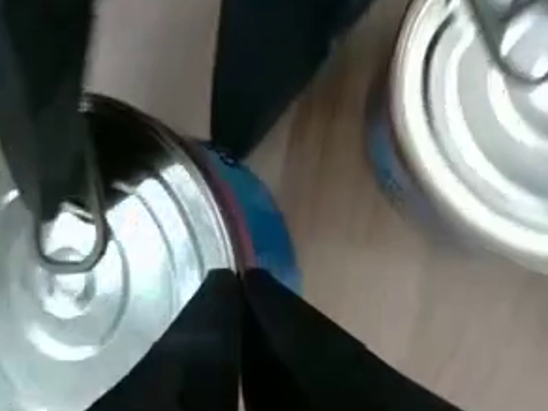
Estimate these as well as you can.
Query: is pixel 477,308 closer than 9 centimeters to the camera
1) Yes 2) No
Result: 2
Query: Is pixel 496,85 set back farther from the camera than pixel 158,32?
1) Yes 2) No
Result: 2
Query: How far does pixel 109,92 sit from pixel 167,17?
1) 6.2 centimeters 2) 1.3 centimeters 3) 0.6 centimeters 4) 2.9 centimeters
Result: 4
Query: ok so pixel 167,17 and pixel 500,203, which one is further away from the camera in this shot
1) pixel 167,17 2) pixel 500,203
Result: 1
Query: If I drew a straight line from pixel 500,203 to pixel 496,85, how long would it be?
1) 1.3 centimeters 2) 2.7 centimeters
Result: 2
